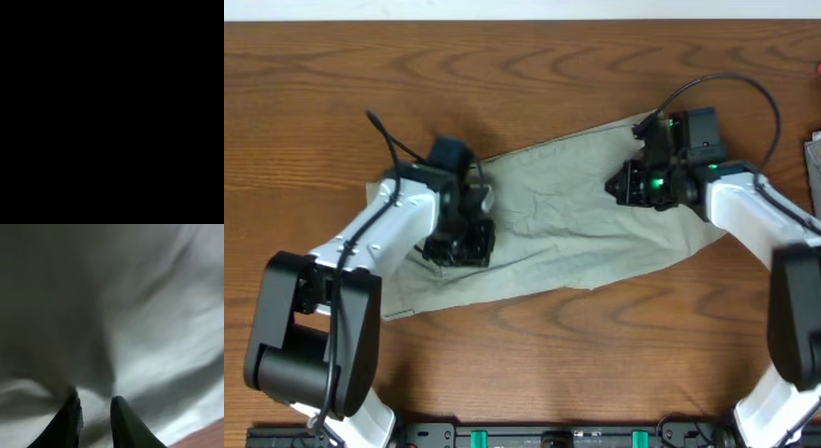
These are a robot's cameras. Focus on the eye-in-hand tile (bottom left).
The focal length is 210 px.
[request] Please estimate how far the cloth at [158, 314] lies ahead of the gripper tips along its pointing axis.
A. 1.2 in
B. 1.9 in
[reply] A
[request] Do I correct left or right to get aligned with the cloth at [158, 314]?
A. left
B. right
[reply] B
